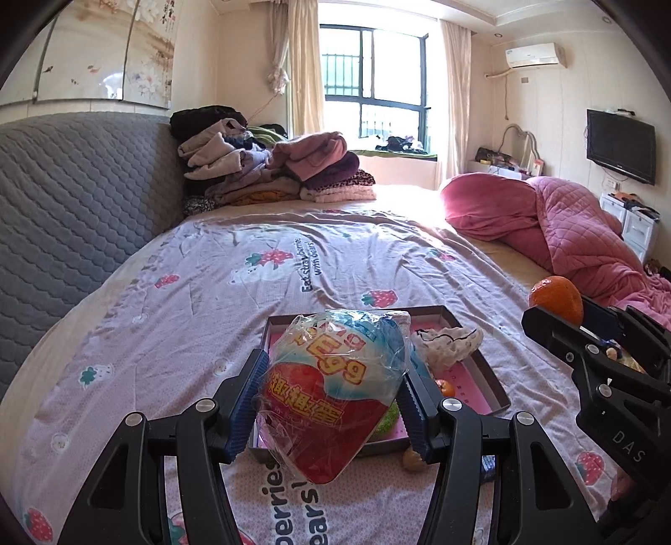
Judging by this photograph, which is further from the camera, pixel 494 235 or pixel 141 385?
pixel 494 235

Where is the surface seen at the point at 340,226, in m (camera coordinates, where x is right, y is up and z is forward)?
(0.029, 0.196, 0.814)

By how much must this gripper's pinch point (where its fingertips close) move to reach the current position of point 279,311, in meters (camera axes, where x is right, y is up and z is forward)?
(-0.092, -0.008, 0.324)

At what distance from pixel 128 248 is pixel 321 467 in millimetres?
957

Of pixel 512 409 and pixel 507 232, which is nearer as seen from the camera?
pixel 512 409

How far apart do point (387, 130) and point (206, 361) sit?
11.783 feet

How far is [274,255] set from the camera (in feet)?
2.08

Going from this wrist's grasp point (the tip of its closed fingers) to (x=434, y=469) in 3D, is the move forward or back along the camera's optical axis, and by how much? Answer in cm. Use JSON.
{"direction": "forward", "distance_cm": 7.5}

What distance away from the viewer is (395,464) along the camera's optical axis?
21.7cm

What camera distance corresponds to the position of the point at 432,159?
2608mm

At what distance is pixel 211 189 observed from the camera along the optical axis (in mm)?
1141

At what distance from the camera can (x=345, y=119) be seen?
2.84m

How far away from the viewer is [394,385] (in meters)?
0.08

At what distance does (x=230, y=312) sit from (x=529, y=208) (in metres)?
0.95

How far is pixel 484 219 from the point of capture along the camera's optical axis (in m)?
0.76

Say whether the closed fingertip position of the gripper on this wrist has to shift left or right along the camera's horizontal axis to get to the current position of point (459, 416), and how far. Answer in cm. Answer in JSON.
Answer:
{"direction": "right", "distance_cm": 4.1}

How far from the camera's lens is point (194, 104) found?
1531mm

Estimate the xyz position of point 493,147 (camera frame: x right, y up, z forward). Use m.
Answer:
(2.082, 1.800, 2.485)

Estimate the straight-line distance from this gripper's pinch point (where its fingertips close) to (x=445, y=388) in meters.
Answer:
0.21

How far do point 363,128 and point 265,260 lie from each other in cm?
314.4

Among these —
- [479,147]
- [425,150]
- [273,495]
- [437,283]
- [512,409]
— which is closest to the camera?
[273,495]

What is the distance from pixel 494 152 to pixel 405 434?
3.47 meters

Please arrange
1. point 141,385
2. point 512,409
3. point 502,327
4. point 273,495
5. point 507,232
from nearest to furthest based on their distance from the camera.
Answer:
point 273,495 → point 512,409 → point 141,385 → point 502,327 → point 507,232

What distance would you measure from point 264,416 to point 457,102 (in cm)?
328.4

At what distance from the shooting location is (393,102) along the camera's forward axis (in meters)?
2.77

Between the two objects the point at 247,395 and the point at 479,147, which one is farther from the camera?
the point at 479,147

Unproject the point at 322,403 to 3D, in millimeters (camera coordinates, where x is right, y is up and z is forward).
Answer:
(-3, -37, 76)
